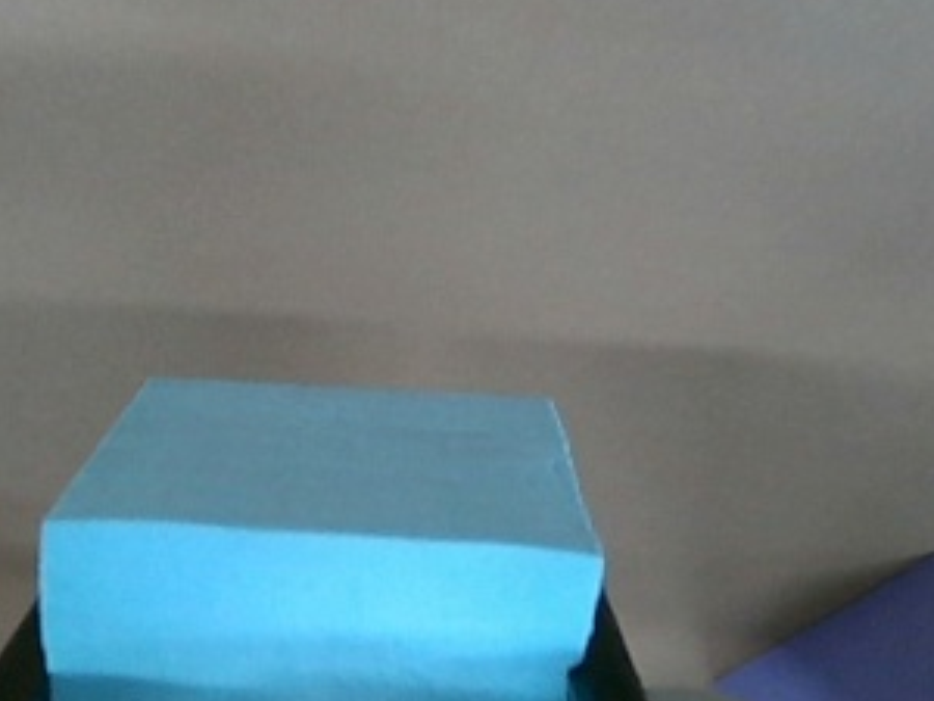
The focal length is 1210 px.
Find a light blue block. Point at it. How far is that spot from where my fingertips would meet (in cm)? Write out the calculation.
Where the fingertips would meet: pixel (323, 621), depth ≈ 16.4 cm
Light blue block: pixel (322, 596), depth ≈ 12.3 cm
Ahead = object depth - fingertip depth = 12.3 - 16.4 = -4.1 cm
Right of the fingertips ≈ 0.3 cm
Down from the fingertips ≈ -1.7 cm
Distance = √(ahead² + right² + down²) = √((-4.1)² + 0.3² + (-1.7)²) = 4.4 cm
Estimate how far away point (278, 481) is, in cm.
13.7
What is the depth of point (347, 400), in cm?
17.1
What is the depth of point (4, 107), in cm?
26.0
